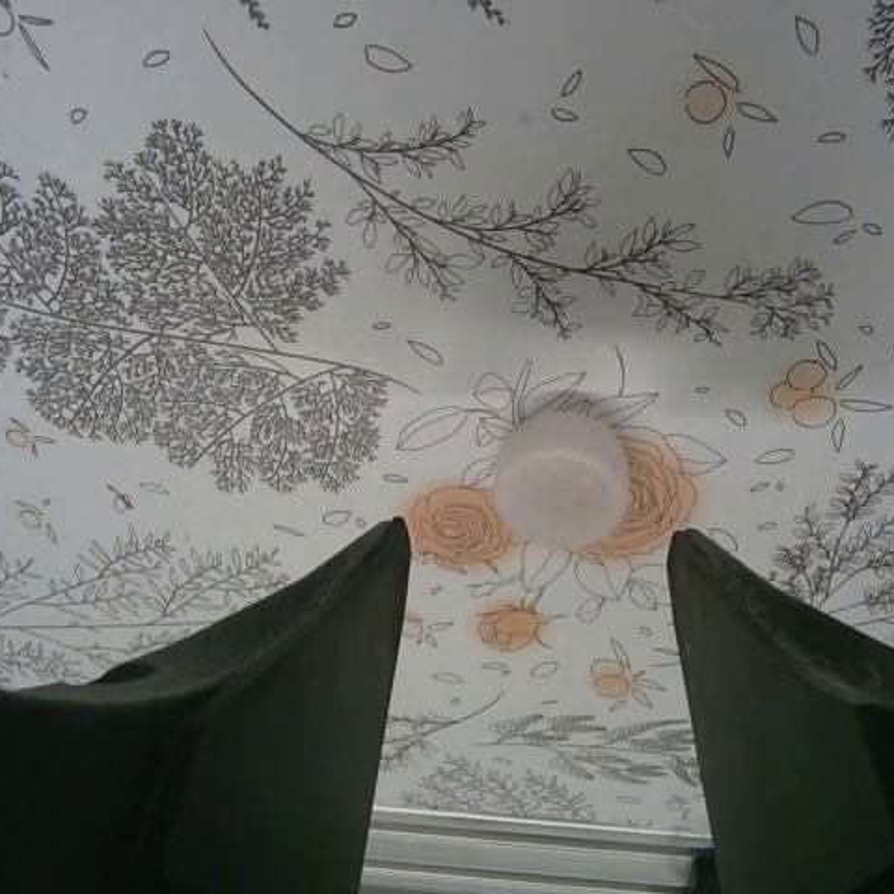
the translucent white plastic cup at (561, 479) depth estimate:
6.8 inches.
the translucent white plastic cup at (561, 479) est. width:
1.2 inches.
